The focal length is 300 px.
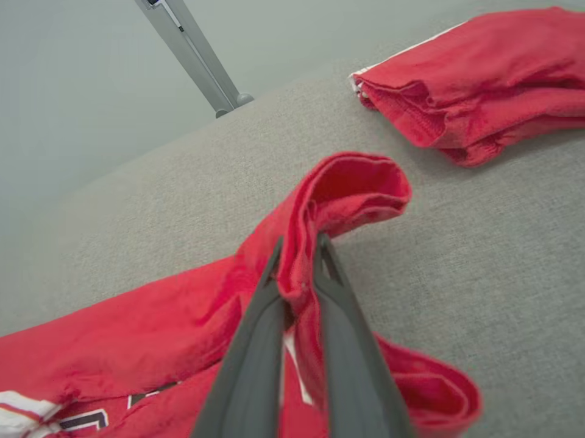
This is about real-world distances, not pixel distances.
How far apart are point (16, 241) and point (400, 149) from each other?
0.542 m

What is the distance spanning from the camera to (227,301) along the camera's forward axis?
7.41 inches

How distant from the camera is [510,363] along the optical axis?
0.135 metres

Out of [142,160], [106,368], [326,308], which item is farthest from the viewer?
[142,160]

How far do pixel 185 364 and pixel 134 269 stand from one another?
0.124 meters

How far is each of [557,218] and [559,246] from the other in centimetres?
1.8

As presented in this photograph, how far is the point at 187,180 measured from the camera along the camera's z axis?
320mm

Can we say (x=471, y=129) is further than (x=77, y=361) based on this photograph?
No

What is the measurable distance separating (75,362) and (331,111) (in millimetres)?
294

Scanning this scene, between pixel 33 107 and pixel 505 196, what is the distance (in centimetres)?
88.6

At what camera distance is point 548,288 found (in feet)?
0.472

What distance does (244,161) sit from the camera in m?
0.298

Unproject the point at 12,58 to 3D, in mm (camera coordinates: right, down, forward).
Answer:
(-564, -324, 575)

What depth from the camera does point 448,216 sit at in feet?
0.600

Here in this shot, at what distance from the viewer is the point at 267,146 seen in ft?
0.977

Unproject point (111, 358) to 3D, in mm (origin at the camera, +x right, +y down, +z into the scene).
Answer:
(-121, 94, 199)

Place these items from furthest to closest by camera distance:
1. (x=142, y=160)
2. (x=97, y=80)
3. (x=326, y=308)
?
(x=97, y=80) → (x=142, y=160) → (x=326, y=308)

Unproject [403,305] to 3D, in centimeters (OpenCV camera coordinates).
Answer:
(6.1, 4.8, 16.5)

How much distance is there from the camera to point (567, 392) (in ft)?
0.399

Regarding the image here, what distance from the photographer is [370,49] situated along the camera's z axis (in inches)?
13.95

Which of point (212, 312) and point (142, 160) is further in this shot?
point (142, 160)

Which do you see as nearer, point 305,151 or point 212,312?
point 212,312

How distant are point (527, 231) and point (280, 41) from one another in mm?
626
